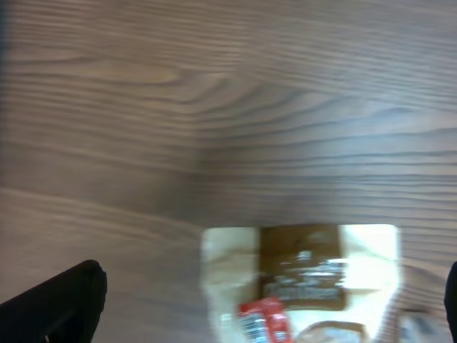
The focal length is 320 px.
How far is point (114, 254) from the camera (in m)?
0.277
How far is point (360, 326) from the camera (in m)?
0.239
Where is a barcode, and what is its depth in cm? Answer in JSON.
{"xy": [254, 322], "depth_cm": 23.7}
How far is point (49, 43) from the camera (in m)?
0.271
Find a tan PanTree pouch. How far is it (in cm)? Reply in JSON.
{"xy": [322, 267], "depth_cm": 24.8}
